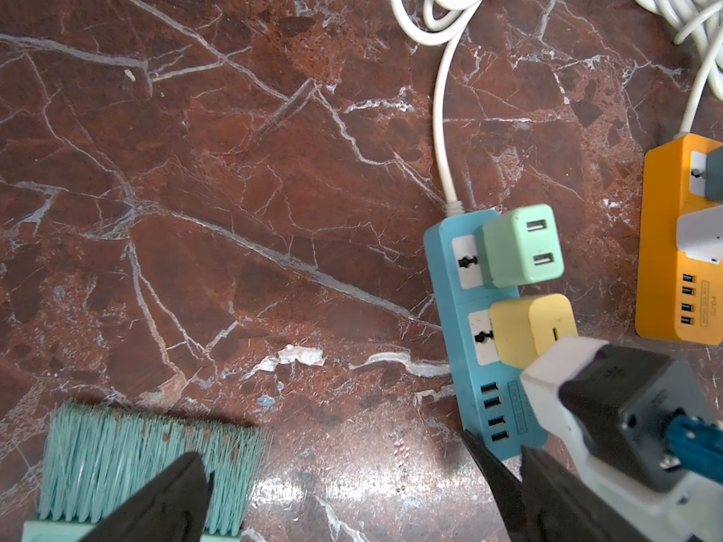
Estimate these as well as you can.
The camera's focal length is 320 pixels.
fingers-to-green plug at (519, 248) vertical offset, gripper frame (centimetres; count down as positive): -2.4
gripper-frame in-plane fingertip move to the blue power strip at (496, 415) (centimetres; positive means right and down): 9.1, 8.2
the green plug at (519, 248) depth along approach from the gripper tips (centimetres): 10.8
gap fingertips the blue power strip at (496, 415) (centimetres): 15.4
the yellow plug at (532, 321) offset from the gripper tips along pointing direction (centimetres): 9.0
